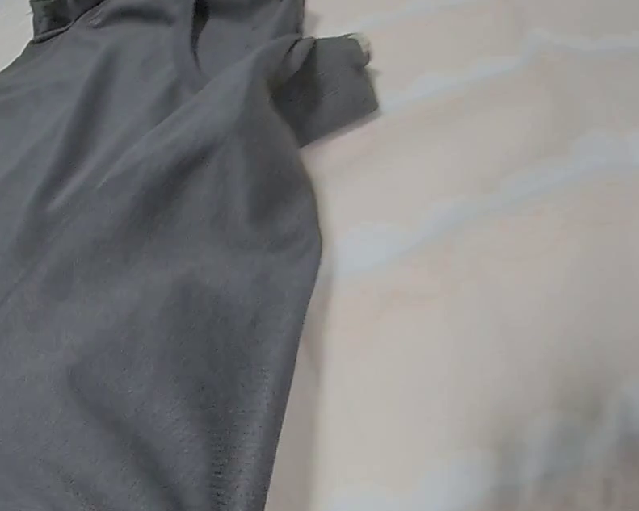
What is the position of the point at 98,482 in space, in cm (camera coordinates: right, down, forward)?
(-5.9, 6.0, 9.1)

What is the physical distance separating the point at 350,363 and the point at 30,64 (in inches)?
16.14

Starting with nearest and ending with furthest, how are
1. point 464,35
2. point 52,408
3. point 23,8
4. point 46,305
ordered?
point 52,408, point 46,305, point 464,35, point 23,8

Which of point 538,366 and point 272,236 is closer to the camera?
point 538,366

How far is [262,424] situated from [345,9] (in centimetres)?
24.7

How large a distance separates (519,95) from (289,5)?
128 mm

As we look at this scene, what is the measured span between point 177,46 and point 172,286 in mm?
194

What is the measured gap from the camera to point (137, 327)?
0.116m

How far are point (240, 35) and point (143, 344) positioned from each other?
20.6cm

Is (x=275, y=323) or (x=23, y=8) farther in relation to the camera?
(x=23, y=8)

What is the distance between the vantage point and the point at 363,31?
231 millimetres

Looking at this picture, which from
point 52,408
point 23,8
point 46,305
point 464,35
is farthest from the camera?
point 23,8

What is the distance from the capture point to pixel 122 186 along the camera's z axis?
142 mm

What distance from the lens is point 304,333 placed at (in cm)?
11.9

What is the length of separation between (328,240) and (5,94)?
0.352 m

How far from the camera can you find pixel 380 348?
0.379 feet

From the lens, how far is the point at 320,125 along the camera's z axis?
0.582ft

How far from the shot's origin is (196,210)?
0.462ft

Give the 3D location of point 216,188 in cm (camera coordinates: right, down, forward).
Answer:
(-3.4, -2.3, 14.2)

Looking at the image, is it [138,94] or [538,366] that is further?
[138,94]

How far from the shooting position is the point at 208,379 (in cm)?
10.8

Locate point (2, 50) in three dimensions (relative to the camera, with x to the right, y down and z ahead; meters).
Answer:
(-0.382, -0.296, 0.440)

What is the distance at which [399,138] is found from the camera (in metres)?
0.168
